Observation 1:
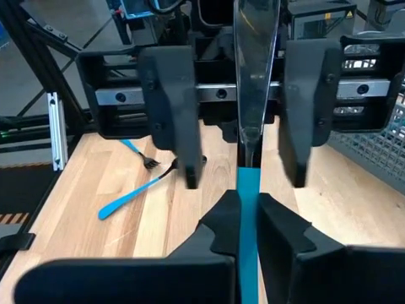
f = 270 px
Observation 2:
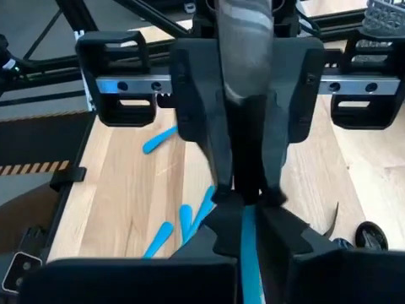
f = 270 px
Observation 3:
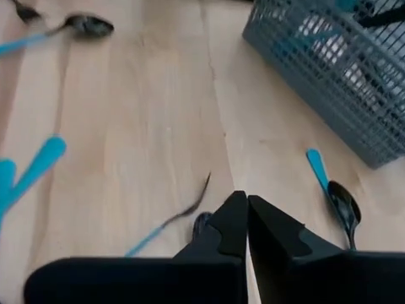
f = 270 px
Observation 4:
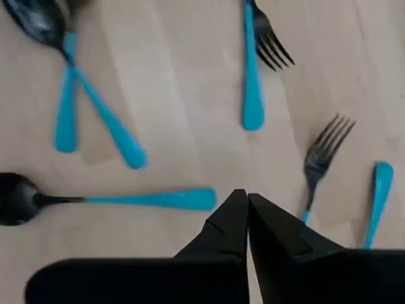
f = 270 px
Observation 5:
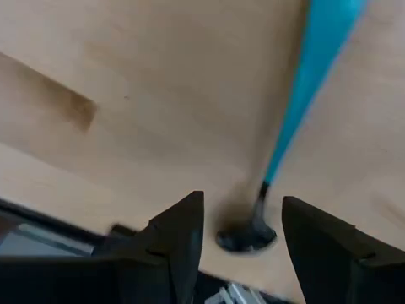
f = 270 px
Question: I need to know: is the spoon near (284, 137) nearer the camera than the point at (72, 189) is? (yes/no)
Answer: yes

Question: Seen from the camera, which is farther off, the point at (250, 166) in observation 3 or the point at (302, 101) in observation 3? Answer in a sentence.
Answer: The point at (302, 101) in observation 3 is deeper.

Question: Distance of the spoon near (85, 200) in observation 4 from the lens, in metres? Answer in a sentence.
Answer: It's about 0.24 m away.

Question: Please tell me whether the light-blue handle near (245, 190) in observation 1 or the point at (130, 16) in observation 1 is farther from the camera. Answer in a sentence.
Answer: The point at (130, 16) in observation 1 is the more distant one.

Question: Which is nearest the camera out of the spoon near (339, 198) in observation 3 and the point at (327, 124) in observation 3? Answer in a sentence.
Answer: It's the spoon near (339, 198) in observation 3.

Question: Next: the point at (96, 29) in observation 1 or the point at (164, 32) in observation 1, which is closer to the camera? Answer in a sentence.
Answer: The nearer one is the point at (164, 32) in observation 1.

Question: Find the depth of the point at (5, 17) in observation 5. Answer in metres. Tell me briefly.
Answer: Maybe 0.09 m.

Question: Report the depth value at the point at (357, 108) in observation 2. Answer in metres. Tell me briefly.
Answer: About 0.17 m.

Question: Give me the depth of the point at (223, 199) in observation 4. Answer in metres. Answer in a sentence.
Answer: It's roughly 0.25 m from the lens.

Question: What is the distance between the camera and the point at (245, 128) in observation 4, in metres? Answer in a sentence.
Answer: It's roughly 0.25 m from the lens.

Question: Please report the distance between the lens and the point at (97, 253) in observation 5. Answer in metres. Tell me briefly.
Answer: Looks like 0.18 m.

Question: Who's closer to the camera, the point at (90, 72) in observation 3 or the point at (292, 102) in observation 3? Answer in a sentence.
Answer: The nearer one is the point at (90, 72) in observation 3.

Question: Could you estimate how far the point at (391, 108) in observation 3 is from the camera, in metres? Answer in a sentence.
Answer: Its depth is about 0.32 m.

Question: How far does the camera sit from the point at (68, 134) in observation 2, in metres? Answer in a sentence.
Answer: That's 1.84 m.

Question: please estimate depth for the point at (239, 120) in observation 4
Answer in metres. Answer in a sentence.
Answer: It's 0.25 m away.

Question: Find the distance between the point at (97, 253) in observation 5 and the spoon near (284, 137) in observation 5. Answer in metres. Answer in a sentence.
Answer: The distance is about 0.14 m.

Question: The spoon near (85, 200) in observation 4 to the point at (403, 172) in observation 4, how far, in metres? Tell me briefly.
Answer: Just about 0.31 m.

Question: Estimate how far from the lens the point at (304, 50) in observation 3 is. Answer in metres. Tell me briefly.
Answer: About 0.38 m from the camera.

